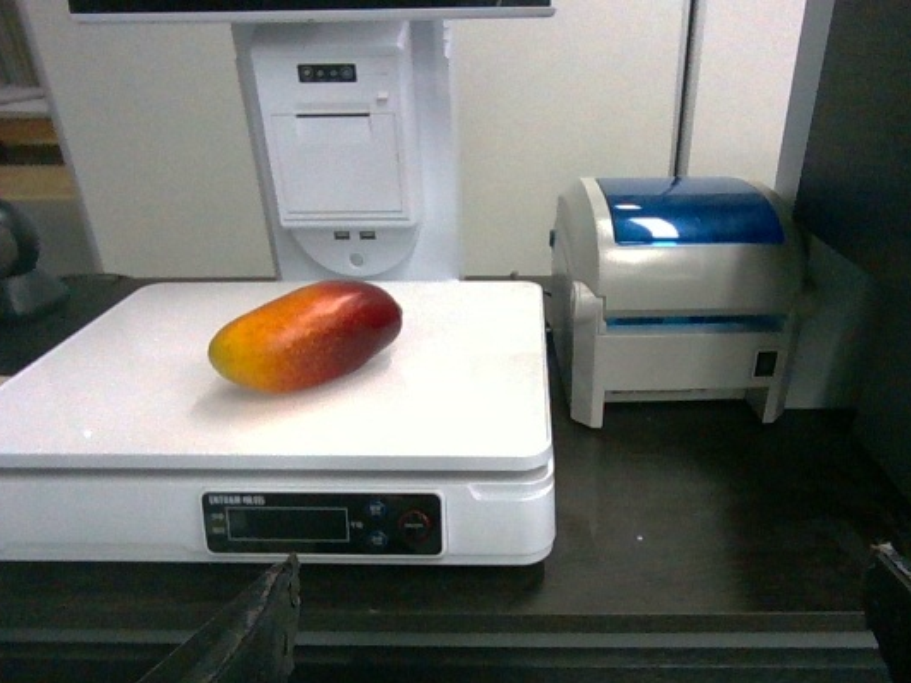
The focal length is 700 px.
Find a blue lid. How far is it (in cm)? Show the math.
Location: (749, 218)
Opposite edges: (610, 212), (773, 209)
Apparent size = √((773 - 610)² + (212 - 209)²) = 163 px
Actual size ≈ 11.9 cm
Depth = focal length · actual size / apparent size = 700 · 11.9 / 163 = 51.1 cm
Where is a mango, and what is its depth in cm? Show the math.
Location: (309, 338)
Opposite edges: (224, 376), (392, 298)
Apparent size = √((392 - 224)² + (376 - 298)²) = 185 px
Actual size ≈ 11.1 cm
Depth = focal length · actual size / apparent size = 700 · 11.1 / 185 = 42.0 cm
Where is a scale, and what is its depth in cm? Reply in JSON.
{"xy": [244, 492], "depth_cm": 37.1}
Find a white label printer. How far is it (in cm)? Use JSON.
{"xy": [677, 269], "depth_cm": 49.6}
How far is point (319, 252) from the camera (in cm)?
65.6
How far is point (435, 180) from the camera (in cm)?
63.1
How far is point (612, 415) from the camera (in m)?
0.581
